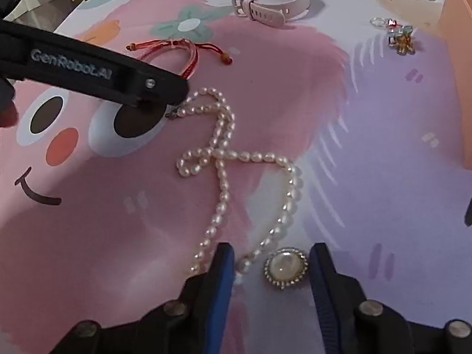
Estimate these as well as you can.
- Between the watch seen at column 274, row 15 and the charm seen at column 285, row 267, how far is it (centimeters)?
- Approximately 18.1 centimeters.
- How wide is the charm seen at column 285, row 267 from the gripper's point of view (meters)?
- Close to 0.020 meters.
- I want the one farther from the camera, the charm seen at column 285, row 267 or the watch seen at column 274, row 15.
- That's the watch.
